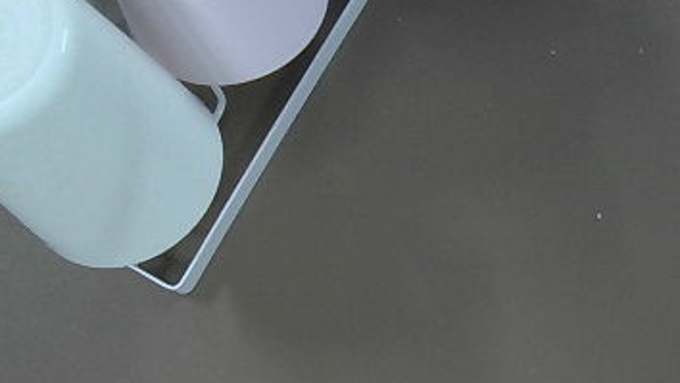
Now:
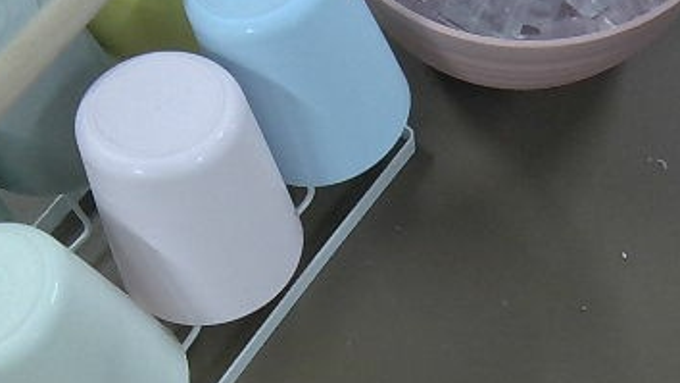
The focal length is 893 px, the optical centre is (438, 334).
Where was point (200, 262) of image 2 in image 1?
[219, 4]
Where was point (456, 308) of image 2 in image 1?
[499, 63]
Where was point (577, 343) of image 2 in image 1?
[634, 91]
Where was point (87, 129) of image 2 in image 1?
out of view
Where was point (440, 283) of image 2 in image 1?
[480, 37]
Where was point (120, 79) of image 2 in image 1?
out of view
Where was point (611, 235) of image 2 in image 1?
out of view
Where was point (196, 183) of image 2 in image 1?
out of view
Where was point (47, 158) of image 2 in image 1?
out of view
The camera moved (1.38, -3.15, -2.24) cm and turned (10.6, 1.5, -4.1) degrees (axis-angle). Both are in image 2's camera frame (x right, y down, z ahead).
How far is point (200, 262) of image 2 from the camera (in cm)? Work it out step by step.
In image 1: (219, 4)
Lens distortion: small
Without the rotation = (219, 4) rotated by (-10.6, -1.5, 4.1) degrees = (223, 165)
Shift in y = 165 - 262 = -97 px
Pixels from centre = 165 - 334 = -169 px
Depth = (focal length * move down - pixels from centre * move ahead) / shift = (893 * (-3.15) - (-169) * (-2.24)) / (-97) = (-2812.95 - 378.56) / (-97) = -3191.51 / (-97) = 32.9 cm
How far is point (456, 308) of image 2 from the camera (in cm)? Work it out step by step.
In image 1: (499, 63)
Lens distortion: small
Without the rotation = (499, 63) rotated by (-10.6, -1.5, 4.1) degrees = (486, 240)
Shift in y = 240 - 308 = -68 px
Pixels from centre = 240 - 334 = -94 px
Depth = (focal length * move down - pixels from centre * move ahead) / shift = (893 * (-3.15) - (-94) * (-2.24)) / (-68) = (-2812.95 - 210.56) / (-68) = -3023.51 / (-68) = 44.5 cm
